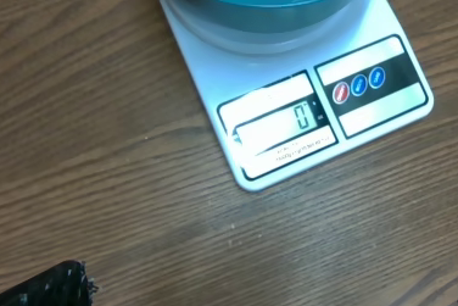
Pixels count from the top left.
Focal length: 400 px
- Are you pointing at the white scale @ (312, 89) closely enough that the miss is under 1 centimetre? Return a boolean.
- false
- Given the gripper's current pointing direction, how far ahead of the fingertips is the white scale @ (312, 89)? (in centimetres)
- 19.1 centimetres
